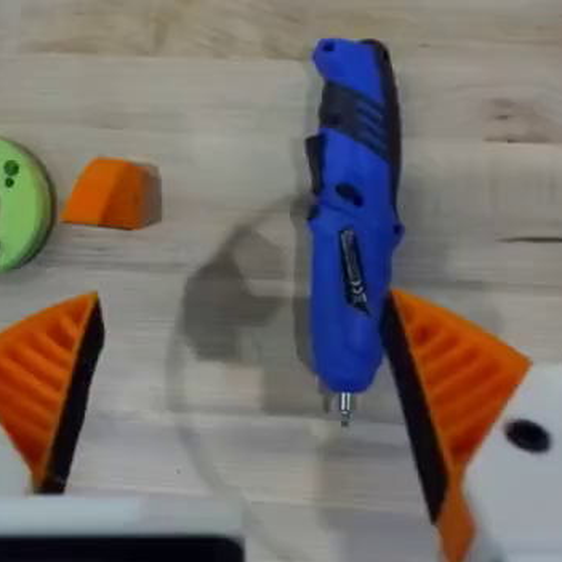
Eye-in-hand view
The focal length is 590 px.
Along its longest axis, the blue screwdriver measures two hundred millimetres.
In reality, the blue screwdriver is fifty-four millimetres wide.
